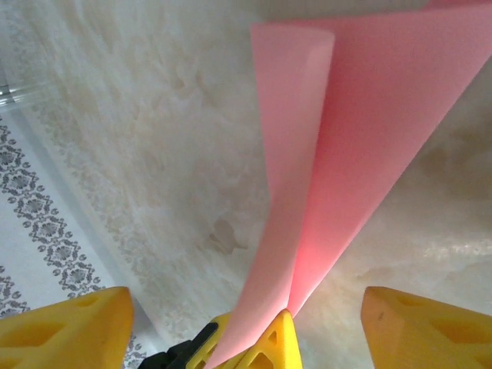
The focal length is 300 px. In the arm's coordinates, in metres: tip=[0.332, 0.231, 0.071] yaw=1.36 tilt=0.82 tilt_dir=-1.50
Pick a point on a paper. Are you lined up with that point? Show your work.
Paper: pixel (400, 68)
Going straight down, the gripper lands at: (345, 214)
Offset right in the image ≈ 0.005 m
Offset up in the image ≈ 0.059 m
Image right, in the arm's axes = (cos(yaw), sin(yaw)) = (cos(1.36), sin(1.36)) = (0.209, 0.978)
Image up, in the arm's axes = (-sin(yaw), cos(yaw)) = (-0.978, 0.209)
Move = offset right × image right + offset up × image up = 0.005 × (0.209, 0.978) + 0.059 × (-0.978, 0.209) = (-0.057, 0.017) m
Goal = tip + move = (0.332, 0.231) + (-0.057, 0.017) = (0.275, 0.248) m
Length of the move = √((-0.057)² + 0.017²) = 0.059 m
Lined up (within 0.02 m)? 0.059 ≥ 0.02, so no
